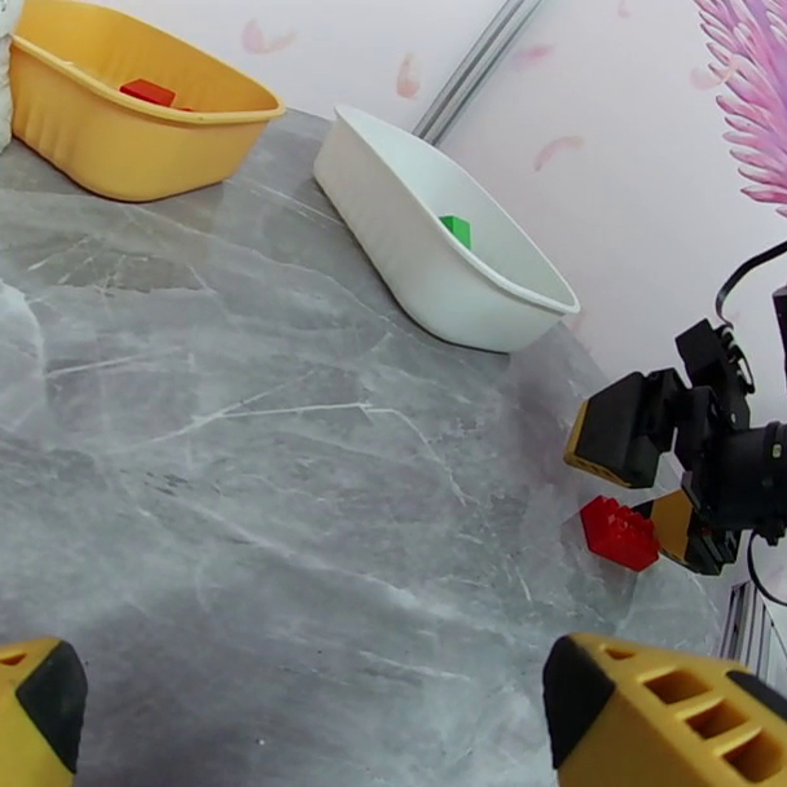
Prompt: Can you tell me the distance from the gripper's fingers to the white tray at x=496, y=297 in cm?
Response: 27.2 centimetres, roughly.

Prompt: What is the depth value of the yellow tray at x=130, y=149 in cm?
Response: Around 24.1 centimetres.

Prompt: how much to nudge the hand left or right for the red lego at x=618, y=533
Give it in cm.
Response: 18.4 centimetres right, more or less.

Prompt: Exercise: find the lateral displacement from the fingertips to the yellow tray at x=130, y=149. Give it in cm.
Response: 9.6 centimetres left or so.

Prompt: Guess how far the red lego at x=618, y=533 is from the lens. Give it in cm.
Response: Approximately 29.0 centimetres.

Prompt: I'd like to know the vertical offset, gripper frame, from my fingers' line to the yellow tray at x=130, y=149. Give it in cm.
Response: 8.9 centimetres up in the wrist view.

